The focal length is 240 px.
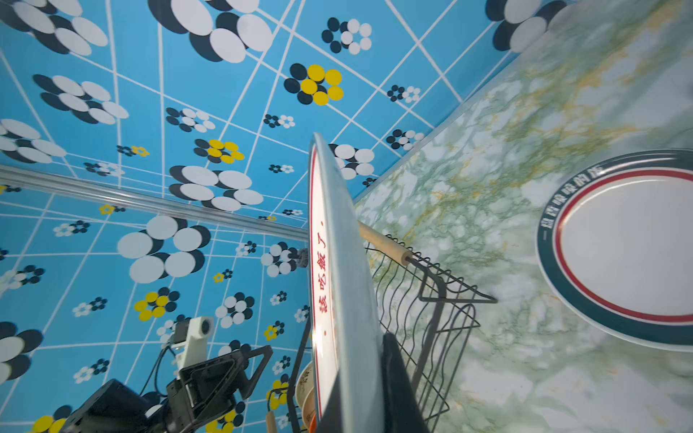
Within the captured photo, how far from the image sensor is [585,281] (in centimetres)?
27.2

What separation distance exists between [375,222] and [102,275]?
0.772 m

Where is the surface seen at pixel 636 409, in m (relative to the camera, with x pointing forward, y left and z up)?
(0.240, -0.269, -0.187)

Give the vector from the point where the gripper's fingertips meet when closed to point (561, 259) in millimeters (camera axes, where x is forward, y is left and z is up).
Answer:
(199, -237, -5)

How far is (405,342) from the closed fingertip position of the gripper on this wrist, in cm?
46.8

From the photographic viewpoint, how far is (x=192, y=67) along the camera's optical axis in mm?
451

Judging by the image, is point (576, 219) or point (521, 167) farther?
point (521, 167)

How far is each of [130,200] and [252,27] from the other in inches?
27.32

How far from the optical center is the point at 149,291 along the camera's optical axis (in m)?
0.713

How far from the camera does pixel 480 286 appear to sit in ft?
1.321

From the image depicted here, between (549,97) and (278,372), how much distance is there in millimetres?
1007

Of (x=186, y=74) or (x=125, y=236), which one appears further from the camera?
(x=125, y=236)

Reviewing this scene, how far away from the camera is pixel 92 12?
14.80 inches

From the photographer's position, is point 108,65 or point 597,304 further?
point 108,65

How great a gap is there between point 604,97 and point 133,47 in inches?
28.90

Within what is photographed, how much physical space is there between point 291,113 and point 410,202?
338mm

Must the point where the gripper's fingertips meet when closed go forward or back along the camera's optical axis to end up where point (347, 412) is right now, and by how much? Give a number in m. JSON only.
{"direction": "back", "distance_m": 0.037}

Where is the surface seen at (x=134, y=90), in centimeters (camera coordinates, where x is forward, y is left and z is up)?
(48.4, 46.4, 22.6)

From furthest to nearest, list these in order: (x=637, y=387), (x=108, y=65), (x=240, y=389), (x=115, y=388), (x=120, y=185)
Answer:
(x=120, y=185) > (x=108, y=65) > (x=240, y=389) > (x=115, y=388) > (x=637, y=387)

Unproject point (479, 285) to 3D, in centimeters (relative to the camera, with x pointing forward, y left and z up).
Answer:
(40.4, -18.8, -11.6)

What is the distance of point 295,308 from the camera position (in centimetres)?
93.8

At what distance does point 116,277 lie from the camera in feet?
2.248

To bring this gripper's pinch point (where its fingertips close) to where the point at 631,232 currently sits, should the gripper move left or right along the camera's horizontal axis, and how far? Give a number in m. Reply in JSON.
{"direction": "right", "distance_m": 0.277}

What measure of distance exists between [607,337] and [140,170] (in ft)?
3.349

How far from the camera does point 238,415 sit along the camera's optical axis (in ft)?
2.383

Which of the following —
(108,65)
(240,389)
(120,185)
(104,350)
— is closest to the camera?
(240,389)

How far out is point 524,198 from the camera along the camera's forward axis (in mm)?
375
